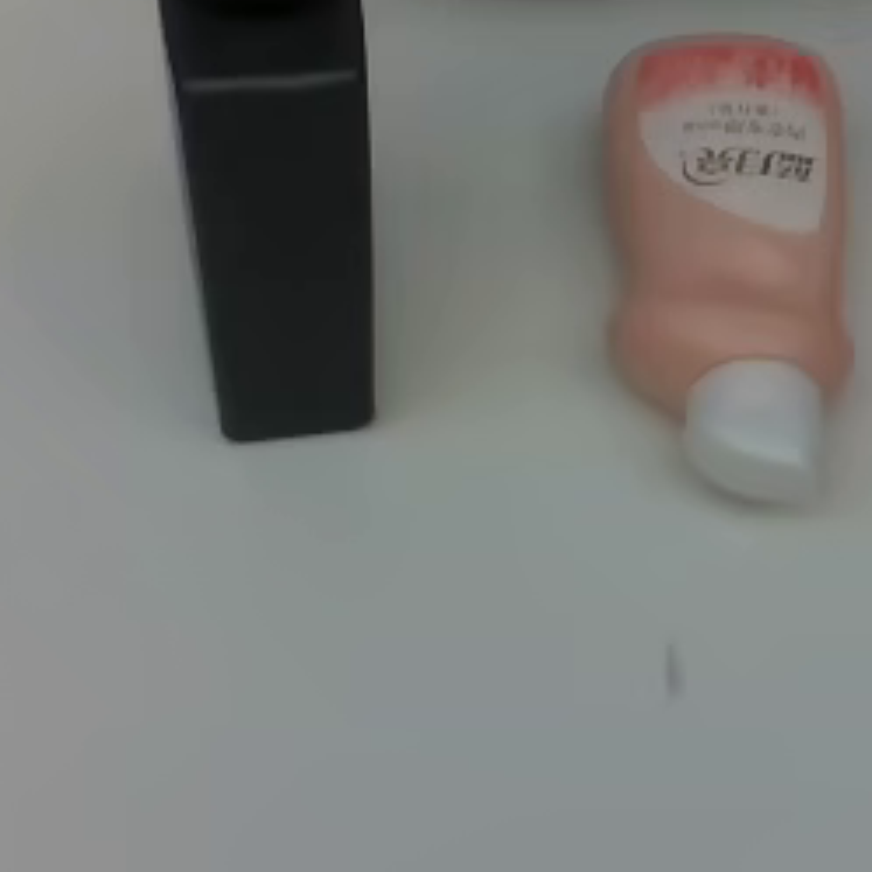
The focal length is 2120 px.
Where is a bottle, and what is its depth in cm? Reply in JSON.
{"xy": [281, 134], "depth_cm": 37.6}
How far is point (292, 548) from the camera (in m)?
0.433
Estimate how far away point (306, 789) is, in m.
0.402
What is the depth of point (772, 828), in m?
0.404
